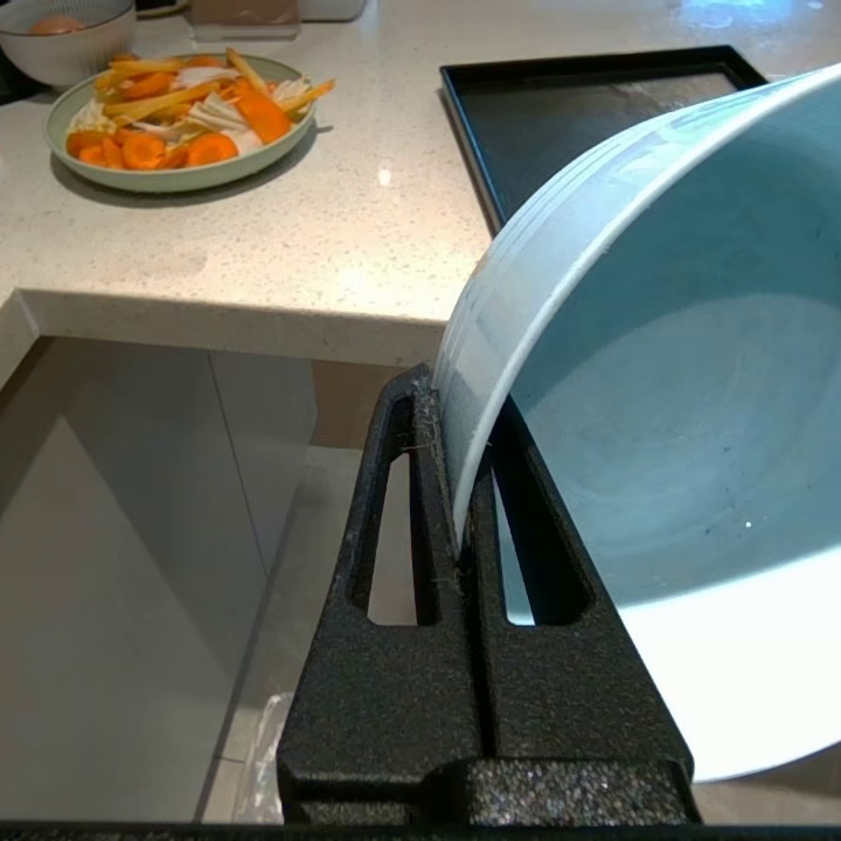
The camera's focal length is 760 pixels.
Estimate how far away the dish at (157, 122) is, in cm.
52.9
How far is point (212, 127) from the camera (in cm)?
51.9
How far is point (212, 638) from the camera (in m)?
0.904
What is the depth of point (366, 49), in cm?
67.9
